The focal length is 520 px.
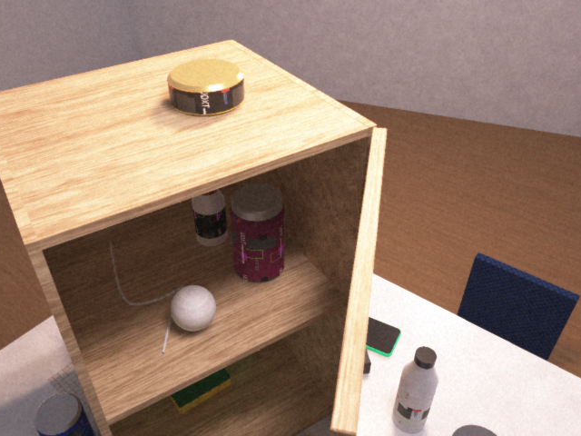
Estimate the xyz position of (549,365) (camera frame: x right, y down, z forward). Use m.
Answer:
(0.458, 0.261, 0.942)

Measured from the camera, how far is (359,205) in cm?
59.9

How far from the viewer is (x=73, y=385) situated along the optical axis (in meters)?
0.89

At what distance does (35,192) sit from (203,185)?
0.485 ft

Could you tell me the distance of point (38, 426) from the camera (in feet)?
2.28

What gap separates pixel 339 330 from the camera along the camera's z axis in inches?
29.44

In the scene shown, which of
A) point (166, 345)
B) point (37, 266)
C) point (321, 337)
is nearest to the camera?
point (37, 266)

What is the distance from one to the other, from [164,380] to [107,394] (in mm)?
65

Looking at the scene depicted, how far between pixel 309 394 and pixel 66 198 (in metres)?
0.58

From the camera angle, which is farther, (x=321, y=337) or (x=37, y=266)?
(x=321, y=337)

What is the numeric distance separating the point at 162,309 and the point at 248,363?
29.4cm

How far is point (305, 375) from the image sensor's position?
90.1 cm

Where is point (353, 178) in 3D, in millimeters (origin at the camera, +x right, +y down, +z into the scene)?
(71, -45, 591)

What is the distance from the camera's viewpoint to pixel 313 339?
83.7 cm

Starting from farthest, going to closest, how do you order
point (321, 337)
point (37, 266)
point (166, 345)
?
1. point (321, 337)
2. point (166, 345)
3. point (37, 266)

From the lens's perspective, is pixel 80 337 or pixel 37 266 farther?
pixel 80 337

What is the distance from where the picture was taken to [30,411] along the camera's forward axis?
0.84 metres

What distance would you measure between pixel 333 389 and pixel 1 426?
54.9 centimetres

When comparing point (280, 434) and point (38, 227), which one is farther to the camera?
point (280, 434)

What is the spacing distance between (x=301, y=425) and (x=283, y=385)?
78mm

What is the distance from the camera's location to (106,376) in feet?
1.94

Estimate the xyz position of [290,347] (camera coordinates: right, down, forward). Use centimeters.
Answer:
(0.1, 23.4, 93.5)

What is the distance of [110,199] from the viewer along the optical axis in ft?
1.42
